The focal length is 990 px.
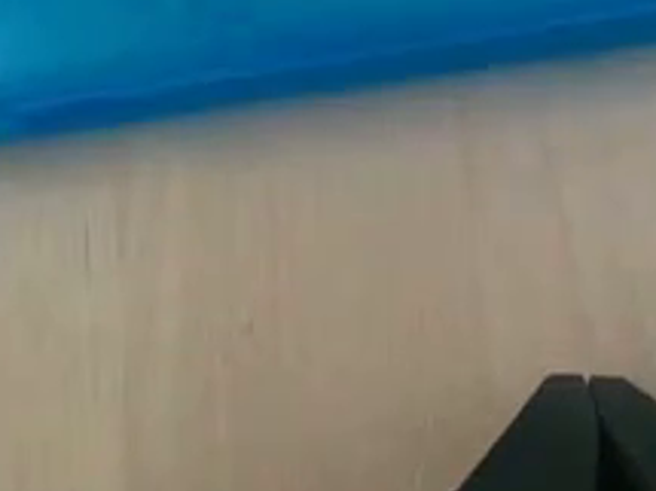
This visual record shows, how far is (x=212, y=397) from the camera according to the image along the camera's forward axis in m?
0.118

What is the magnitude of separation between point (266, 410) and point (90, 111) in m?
0.043

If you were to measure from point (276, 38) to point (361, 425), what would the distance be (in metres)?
0.046

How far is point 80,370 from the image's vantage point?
125 millimetres

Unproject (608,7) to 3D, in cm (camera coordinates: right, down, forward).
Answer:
(3.1, -2.6, 10.6)

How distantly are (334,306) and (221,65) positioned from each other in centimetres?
3.1

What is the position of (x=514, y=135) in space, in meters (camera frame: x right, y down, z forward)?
(0.022, -0.013, 0.114)

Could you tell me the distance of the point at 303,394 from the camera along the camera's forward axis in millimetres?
115

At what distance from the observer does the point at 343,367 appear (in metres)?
0.114

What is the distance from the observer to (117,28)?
4.88 inches

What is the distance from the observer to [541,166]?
4.40 inches

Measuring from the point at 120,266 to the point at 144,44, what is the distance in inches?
1.07

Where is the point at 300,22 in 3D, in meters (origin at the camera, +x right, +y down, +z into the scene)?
(-0.003, -0.026, 0.117)

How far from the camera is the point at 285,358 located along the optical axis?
0.383 ft

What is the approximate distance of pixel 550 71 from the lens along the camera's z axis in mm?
114

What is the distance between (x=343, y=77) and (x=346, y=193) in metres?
0.014

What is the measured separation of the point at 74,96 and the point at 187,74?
0.015 m

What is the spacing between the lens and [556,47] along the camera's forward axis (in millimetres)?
112
